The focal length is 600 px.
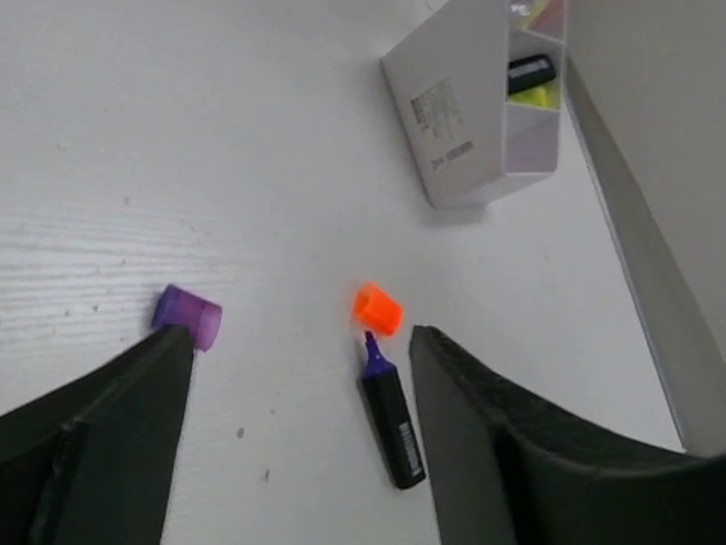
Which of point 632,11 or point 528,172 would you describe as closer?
point 528,172

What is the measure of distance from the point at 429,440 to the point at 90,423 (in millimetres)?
67

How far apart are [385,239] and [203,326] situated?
0.181 m

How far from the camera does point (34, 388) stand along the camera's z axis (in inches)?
9.73

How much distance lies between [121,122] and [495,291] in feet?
1.099

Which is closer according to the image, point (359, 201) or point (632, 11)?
point (359, 201)

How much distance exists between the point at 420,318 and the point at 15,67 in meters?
0.300

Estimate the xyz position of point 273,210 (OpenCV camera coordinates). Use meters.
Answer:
(-0.057, -0.039, 0.374)

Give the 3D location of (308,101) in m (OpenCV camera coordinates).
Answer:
(-0.040, -0.124, 0.430)

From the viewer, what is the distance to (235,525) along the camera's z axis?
0.958ft

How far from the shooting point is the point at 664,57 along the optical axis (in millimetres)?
780

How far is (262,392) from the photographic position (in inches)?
12.90

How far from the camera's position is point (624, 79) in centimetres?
80.7

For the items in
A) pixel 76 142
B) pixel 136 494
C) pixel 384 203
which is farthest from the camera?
pixel 384 203

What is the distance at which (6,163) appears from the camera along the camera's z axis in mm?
267

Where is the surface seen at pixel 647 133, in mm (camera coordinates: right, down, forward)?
(367, -180, 792)

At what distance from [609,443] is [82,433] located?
0.070 meters

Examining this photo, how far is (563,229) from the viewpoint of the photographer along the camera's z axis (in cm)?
65.5

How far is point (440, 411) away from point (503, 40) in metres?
0.377

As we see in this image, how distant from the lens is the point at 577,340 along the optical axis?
59.8 centimetres

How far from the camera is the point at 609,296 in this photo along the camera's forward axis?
2.235 ft

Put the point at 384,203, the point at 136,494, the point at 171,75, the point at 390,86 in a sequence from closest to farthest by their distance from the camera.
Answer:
the point at 136,494 → the point at 171,75 → the point at 384,203 → the point at 390,86
